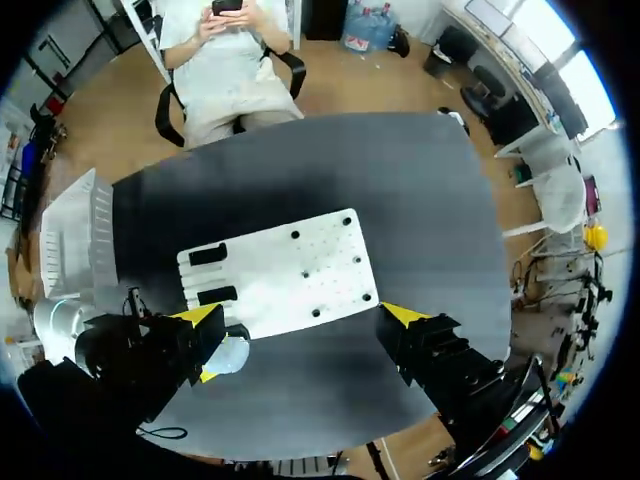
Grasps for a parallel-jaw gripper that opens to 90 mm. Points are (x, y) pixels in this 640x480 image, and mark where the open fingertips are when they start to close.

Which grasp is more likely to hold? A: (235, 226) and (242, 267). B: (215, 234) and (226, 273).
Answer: B

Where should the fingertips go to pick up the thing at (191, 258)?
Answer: [[209, 242], [215, 269]]

